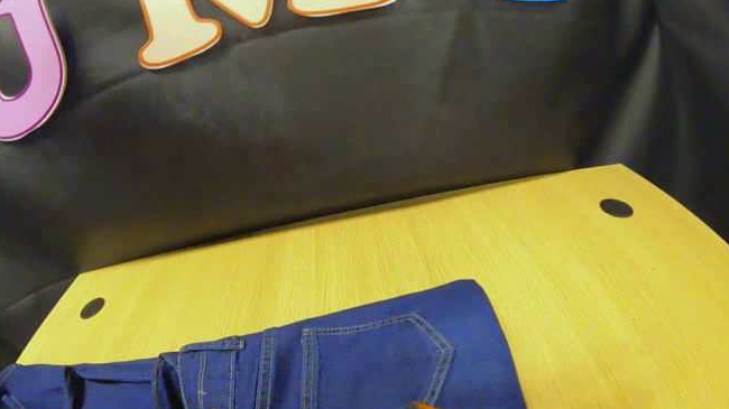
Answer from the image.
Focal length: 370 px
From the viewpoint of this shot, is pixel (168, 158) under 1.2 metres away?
Yes.
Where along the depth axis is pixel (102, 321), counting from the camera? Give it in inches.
16.3 inches.
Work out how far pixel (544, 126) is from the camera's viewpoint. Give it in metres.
0.563 metres.
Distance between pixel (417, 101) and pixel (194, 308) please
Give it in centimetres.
45.1 centimetres.
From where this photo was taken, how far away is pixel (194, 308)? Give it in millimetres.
422 millimetres.
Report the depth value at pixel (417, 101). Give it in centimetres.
50.0 centimetres.
